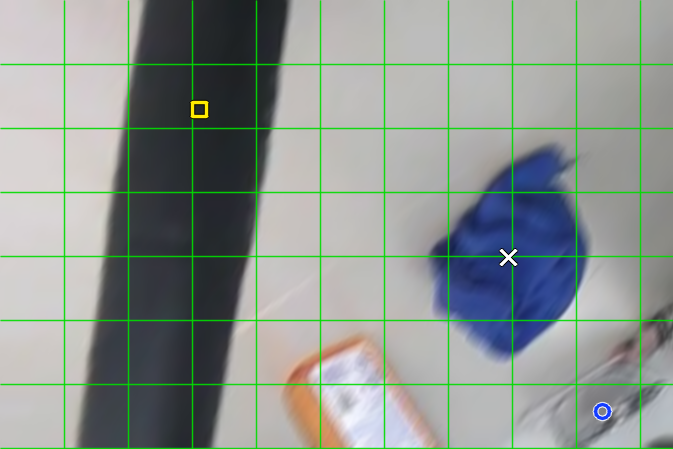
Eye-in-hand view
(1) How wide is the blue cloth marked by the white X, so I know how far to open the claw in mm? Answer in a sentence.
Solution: The physical width of the blue cloth marked by the white X comes out to 141 mm.
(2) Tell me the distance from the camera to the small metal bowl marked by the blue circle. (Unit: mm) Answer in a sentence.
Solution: Relative to the camera, the small metal bowl marked by the blue circle sits at a depth of 1799 mm.
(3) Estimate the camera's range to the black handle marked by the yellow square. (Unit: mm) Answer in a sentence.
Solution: The camera sees the black handle marked by the yellow square at a depth of 113 mm.
